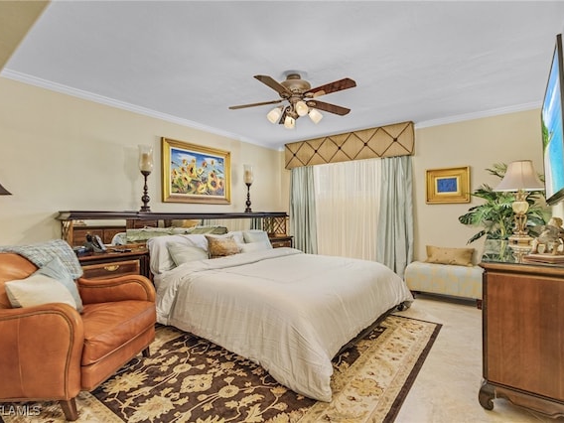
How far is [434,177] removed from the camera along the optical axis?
4295mm

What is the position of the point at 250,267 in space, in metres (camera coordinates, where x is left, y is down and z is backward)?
(0.32, 0.57, -3.03)

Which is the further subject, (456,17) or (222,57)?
(222,57)

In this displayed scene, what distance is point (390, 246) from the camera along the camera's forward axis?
15.0ft

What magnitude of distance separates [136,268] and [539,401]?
10.9 ft

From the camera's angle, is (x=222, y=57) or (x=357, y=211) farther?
(x=357, y=211)

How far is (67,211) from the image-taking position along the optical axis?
122 inches

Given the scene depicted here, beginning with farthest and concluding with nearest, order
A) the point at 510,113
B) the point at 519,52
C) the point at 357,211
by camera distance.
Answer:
the point at 357,211
the point at 510,113
the point at 519,52

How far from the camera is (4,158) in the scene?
9.19 feet

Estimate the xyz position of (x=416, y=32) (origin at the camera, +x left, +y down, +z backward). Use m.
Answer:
(-1.02, -1.35, -2.21)

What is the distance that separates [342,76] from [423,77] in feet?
2.73

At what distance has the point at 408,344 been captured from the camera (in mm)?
2621

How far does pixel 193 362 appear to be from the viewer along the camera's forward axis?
7.76 feet

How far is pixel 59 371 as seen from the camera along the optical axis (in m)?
1.66

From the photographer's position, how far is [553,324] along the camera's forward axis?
5.09 feet

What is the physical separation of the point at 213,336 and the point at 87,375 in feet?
2.99

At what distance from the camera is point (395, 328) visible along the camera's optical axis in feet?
9.78

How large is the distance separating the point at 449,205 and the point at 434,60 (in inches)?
90.1

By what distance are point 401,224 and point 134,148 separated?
12.7 ft

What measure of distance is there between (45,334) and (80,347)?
7.6 inches

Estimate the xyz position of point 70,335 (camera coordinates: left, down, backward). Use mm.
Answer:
(1173, 685, -1674)

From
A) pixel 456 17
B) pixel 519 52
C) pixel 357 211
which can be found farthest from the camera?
pixel 357 211
